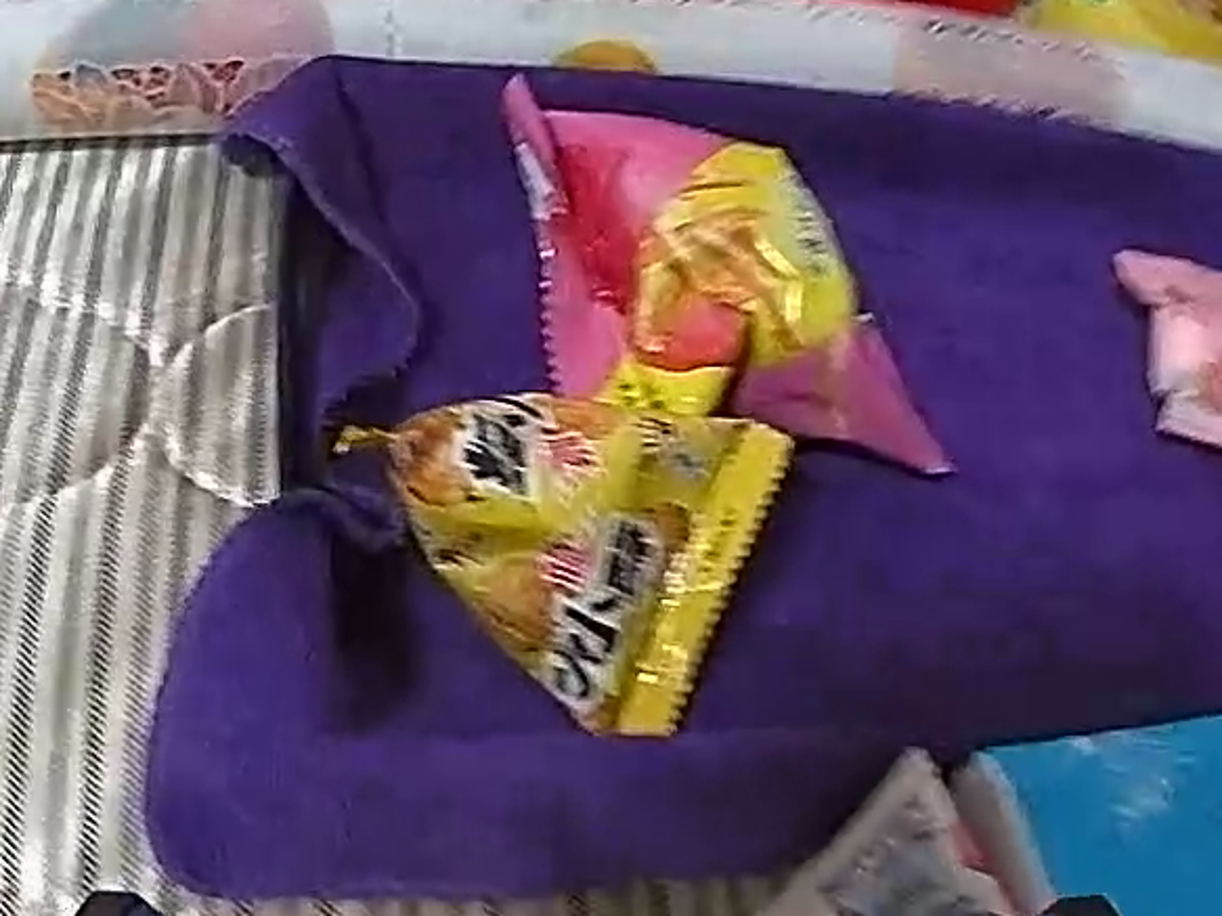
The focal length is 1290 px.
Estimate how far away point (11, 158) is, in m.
0.336
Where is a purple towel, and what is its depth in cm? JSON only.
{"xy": [1093, 577], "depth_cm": 30.6}
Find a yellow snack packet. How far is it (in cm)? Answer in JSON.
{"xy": [592, 529], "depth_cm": 23.1}
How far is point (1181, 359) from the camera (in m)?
0.339
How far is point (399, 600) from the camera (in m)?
0.261
